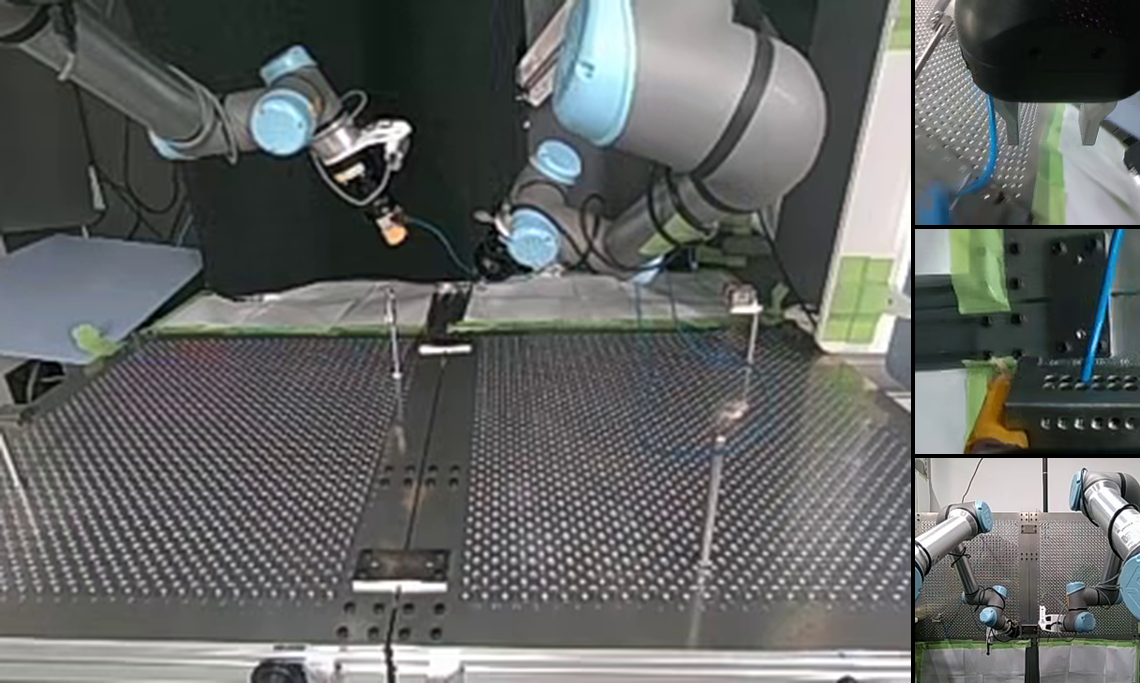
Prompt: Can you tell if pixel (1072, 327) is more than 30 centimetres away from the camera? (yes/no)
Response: Yes.

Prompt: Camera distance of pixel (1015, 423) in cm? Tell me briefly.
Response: Depth: 11.8 centimetres.

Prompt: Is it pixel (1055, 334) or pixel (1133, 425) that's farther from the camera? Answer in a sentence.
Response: Pixel (1055, 334) sits farther back.

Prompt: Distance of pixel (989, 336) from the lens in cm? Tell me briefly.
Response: About 45.8 centimetres.

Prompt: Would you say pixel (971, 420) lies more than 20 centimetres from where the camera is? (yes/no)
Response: Yes.

